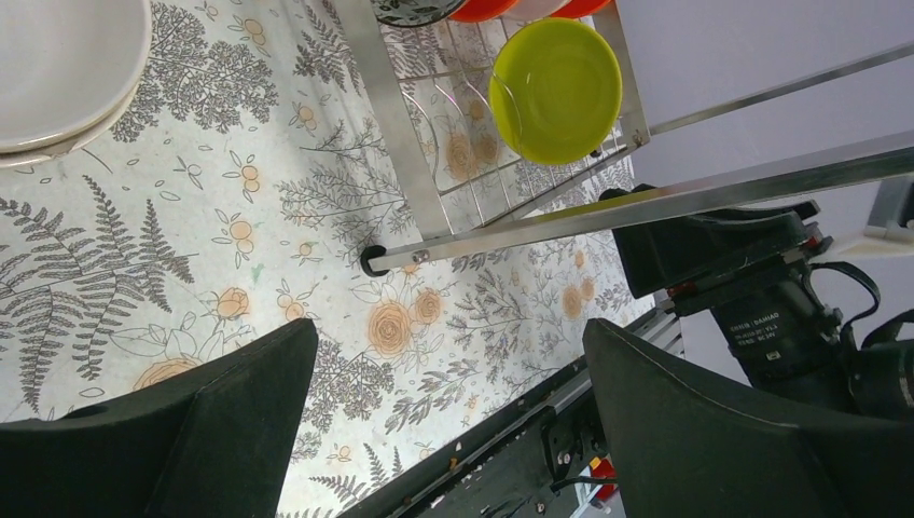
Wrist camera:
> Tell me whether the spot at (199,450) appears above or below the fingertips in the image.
Below.
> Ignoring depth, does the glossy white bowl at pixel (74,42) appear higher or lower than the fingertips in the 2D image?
Higher.
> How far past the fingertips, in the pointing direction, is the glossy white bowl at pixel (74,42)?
111 millimetres.
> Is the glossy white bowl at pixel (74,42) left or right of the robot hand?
Left.
